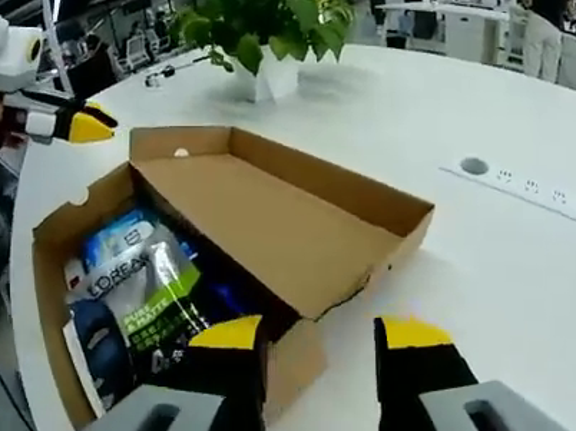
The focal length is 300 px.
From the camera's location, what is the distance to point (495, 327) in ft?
0.628

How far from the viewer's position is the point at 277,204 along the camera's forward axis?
0.945 ft

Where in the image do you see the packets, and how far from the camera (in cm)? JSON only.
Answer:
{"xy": [145, 285], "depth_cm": 20.9}

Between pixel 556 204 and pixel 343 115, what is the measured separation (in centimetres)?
38.0

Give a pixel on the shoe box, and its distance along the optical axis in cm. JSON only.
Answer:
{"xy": [231, 221], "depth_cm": 23.7}

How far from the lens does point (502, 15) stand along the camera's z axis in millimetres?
1909

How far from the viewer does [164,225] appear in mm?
264

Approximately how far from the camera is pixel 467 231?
10.65 inches

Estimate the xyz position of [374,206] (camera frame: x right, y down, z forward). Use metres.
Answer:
(0.081, -0.008, 0.275)

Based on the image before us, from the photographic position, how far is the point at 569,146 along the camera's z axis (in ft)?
1.078

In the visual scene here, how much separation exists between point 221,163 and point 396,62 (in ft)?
2.074

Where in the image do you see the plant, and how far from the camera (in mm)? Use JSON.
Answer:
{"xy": [268, 13], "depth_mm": 461}

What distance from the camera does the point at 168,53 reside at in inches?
181.88

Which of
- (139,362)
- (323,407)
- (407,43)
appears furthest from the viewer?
(407,43)

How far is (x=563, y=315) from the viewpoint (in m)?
0.171

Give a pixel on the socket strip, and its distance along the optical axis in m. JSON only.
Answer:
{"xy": [548, 192], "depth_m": 0.276}

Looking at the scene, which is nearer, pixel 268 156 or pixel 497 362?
pixel 497 362

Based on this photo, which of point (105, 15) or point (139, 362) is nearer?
point (139, 362)

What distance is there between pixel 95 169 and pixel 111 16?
249.81 inches

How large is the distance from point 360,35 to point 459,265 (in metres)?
4.755

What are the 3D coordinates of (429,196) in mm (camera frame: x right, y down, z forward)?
(161, -19, 319)
